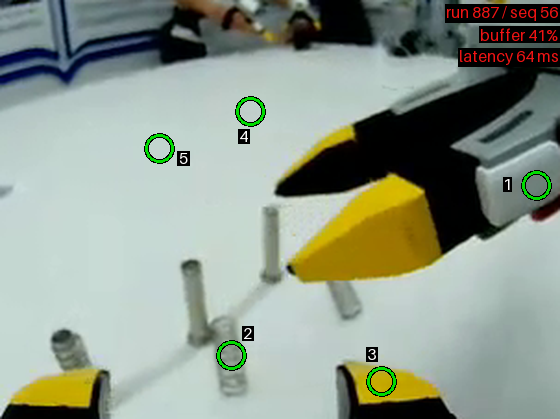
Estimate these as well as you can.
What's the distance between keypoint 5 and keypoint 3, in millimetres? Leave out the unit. 490
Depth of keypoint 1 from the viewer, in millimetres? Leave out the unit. 108
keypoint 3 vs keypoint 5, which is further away keypoint 5
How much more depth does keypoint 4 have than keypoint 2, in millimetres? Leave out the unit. 463
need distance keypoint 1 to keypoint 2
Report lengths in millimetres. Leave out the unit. 179
